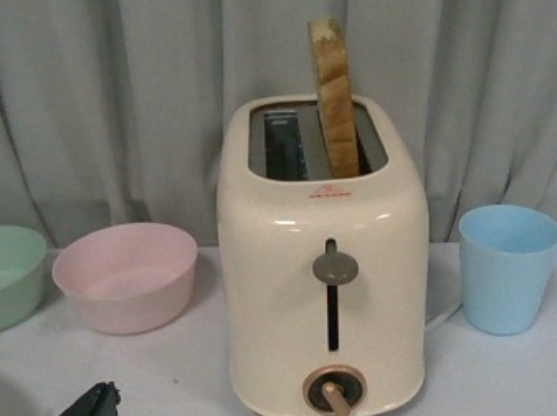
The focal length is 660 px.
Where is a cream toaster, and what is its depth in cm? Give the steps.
Location: (323, 251)
Edge pixels: (222, 259), (427, 259)
Apparent span = 427 - 222 = 205 px
Actual span: about 12.2 cm
Distance from the camera = focal length * actual span / apparent span = 660 * 12.2 / 205 = 39.3 cm
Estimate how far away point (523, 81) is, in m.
0.528
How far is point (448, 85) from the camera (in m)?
0.540
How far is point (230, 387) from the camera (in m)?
0.474
